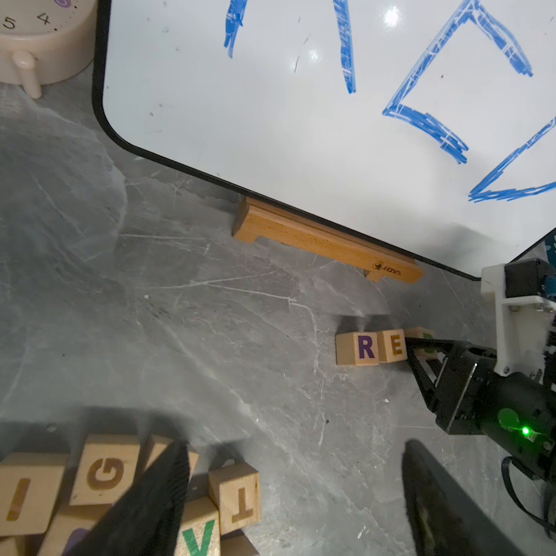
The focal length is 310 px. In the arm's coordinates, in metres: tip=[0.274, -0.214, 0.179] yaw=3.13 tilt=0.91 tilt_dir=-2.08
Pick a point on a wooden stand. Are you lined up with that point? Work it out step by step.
Wooden stand: pixel (264, 221)
Where the gripper would land if lowered vertically: (183, 413)
Offset right in the picture ≈ 0.032 m
Offset up in the picture ≈ 0.128 m
Picture right, in the arm's axes = (cos(yaw), sin(yaw)) = (cos(3.13), sin(3.13)) = (-1.000, 0.012)
Picture up, in the arm's axes = (-sin(yaw), cos(yaw)) = (-0.012, -1.000)
Move = offset right * picture right + offset up * picture up = 0.032 * (-1.000, 0.012) + 0.128 * (-0.012, -1.000) = (-0.034, -0.128) m
Goal = tip + move = (0.274, -0.214) + (-0.034, -0.128) = (0.240, -0.342) m
Distance to move = sqrt((-0.034)^2 + (-0.128)^2) = 0.132 m
Lined up (within 0.02 m)? 0.132 >= 0.02, so no
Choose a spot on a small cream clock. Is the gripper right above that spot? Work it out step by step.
Small cream clock: pixel (11, 41)
Where the gripper would land if lowered vertically: (183, 413)
Offset right in the picture ≈ -0.132 m
Offset up in the picture ≈ 0.208 m
Picture right, in the arm's axes = (cos(yaw), sin(yaw)) = (cos(3.13), sin(3.13)) = (-1.000, 0.012)
Picture up, in the arm's axes = (-sin(yaw), cos(yaw)) = (-0.012, -1.000)
Move = offset right * picture right + offset up * picture up = -0.132 * (-1.000, 0.012) + 0.208 * (-0.012, -1.000) = (0.130, -0.210) m
Goal = tip + move = (0.274, -0.214) + (0.130, -0.210) = (0.404, -0.424) m
Distance to move = sqrt(0.130^2 + (-0.210)^2) = 0.247 m
Lined up (within 0.02 m)? 0.247 >= 0.02, so no
